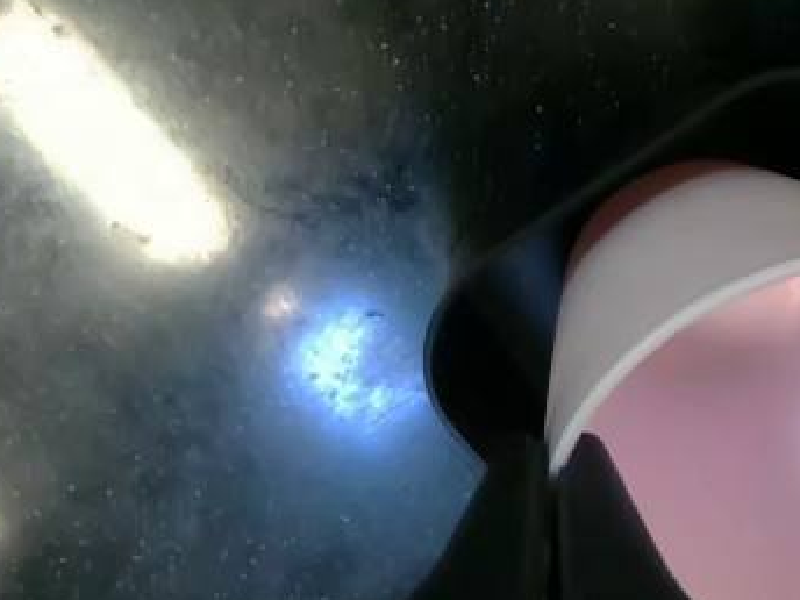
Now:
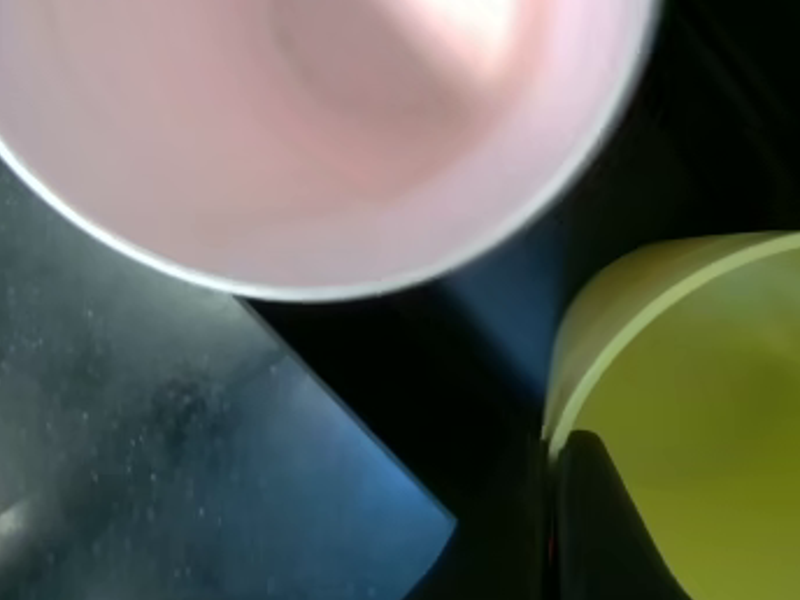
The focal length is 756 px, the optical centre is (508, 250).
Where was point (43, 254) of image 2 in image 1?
[306, 469]
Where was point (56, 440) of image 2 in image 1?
out of view
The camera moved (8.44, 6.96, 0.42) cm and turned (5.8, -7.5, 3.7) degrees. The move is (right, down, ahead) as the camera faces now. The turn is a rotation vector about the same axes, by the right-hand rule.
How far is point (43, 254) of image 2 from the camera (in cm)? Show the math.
Match in image 1: (306, 469)
Lens distortion: small
With the camera's turn undone = (306, 469) rotated by (-5.8, 7.5, -3.7) degrees = (421, 558)
Shift in x = 421 - 43 = 378 px
Pixels from centre = 421 - 508 = -87 px
Depth = (focal length * move right - pixels from centre * move ahead) / shift = (756 * 8.44 - (-87) * 0.42) / 378 = (6380.64 - (-36.54)) / 378 = 6417.18 / 378 = 17.0 cm
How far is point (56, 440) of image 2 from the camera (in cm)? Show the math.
Match in image 1: out of view, so can't triangulate
Estimated depth ≈ 17.7 cm
